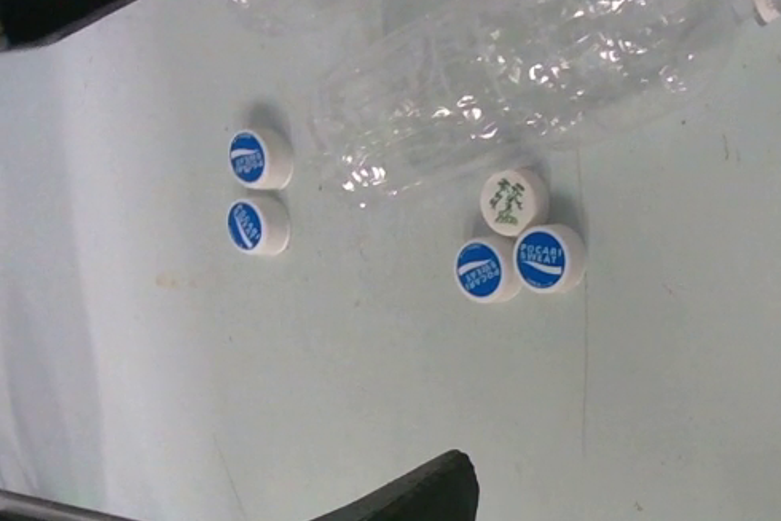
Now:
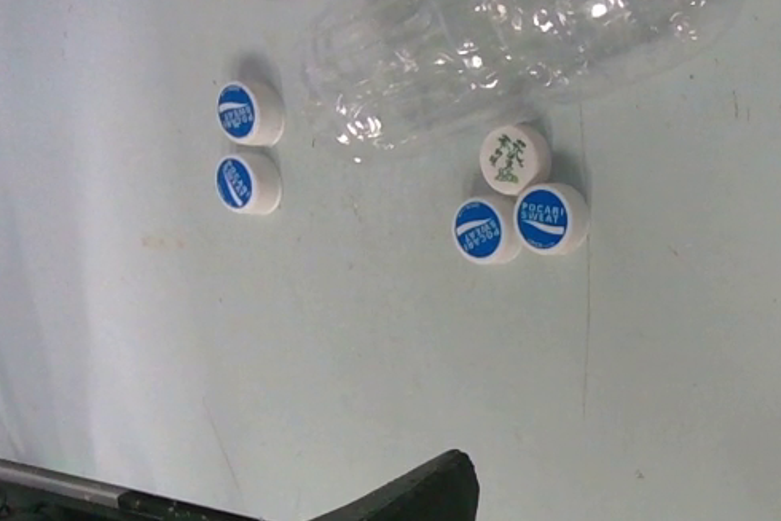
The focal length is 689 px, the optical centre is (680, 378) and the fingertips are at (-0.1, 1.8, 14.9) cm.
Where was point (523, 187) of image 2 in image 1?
[522, 228]
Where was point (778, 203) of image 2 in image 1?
[768, 242]
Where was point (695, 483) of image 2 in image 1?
[692, 514]
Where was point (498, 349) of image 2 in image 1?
[499, 384]
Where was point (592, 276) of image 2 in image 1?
[589, 313]
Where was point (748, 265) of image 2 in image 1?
[740, 301]
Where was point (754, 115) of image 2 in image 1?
[744, 159]
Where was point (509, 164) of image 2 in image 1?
[508, 207]
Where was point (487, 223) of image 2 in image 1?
[488, 264]
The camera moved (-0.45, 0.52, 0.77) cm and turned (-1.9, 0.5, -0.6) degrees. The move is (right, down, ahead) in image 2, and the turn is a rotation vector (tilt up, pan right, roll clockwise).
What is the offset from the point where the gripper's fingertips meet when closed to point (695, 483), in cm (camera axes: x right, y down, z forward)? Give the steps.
Same point in image 1: (692, 514)
Lens distortion: small
Corrected for the turn = (692, 514) rotated by (1.9, -0.5, 0.6) degrees = (685, 490)
Parallax in x = 685 − 695 = -10 px
Pixels from centre = 685 − 680 = 5 px
Depth = (focal length × move right − pixels from centre × move ahead) / parallax = (689 × (-0.45) − 5 × 0.77) / (-10) = (-310.05 − 3.85) / (-10) = -313.9 / (-10) = 31.4 cm
Right of the camera = (x − centre x) × depth / focal length = (695 − 680) × 31.4 / 689 = 0.7 cm
Down from the camera = (y − centre y) × depth / focal length = (483 − 378) × 31.4 / 689 = 4.8 cm
Offset = (right, down, depth) − fingertips = (0.7, 4.8, 31.4) − (-0.1, 1.8, 14.9) = (0.8, 3.0, 16.5) cm
Would closing now pinch that exact spot? no
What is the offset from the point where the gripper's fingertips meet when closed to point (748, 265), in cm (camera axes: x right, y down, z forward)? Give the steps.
Same point in image 1: (740, 301)
Lens distortion: small, but there's too little parallax to triangulate reliably
Depth ≈ 27.8 cm
Right of the camera = (x − centre x) × depth / focal length = (748 − 680) × 27.8 / 689 = 2.7 cm
Down from the camera = (y − centre y) × depth / focal length = (265 − 378) × 27.8 / 689 = -4.6 cm
Offset = (right, down, depth) − fingertips = (2.7, -4.6, 27.8) − (-0.1, 1.8, 14.9) = (2.8, -6.4, 12.9) cm
Would closing now pinch that exact spot? no
